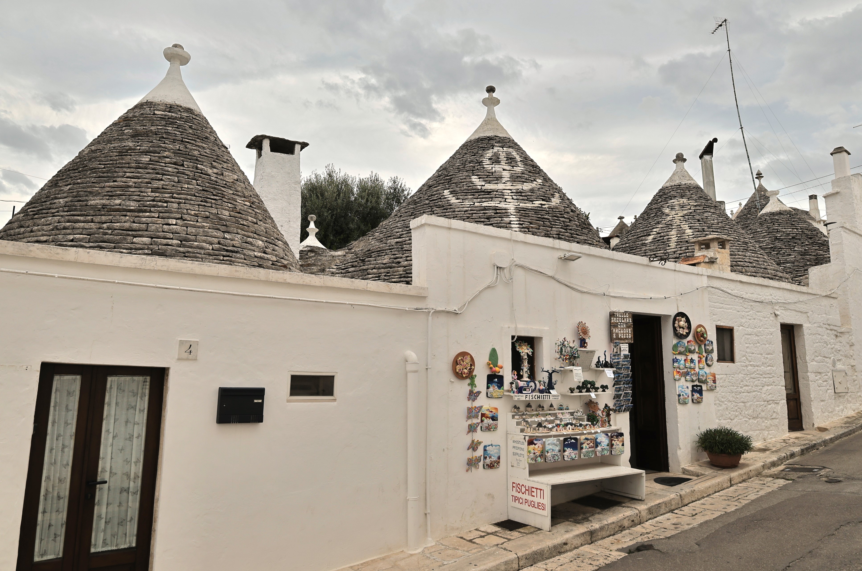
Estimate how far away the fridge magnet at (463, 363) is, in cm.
597.7
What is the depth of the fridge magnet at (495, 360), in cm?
628.1
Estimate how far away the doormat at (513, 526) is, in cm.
607.4
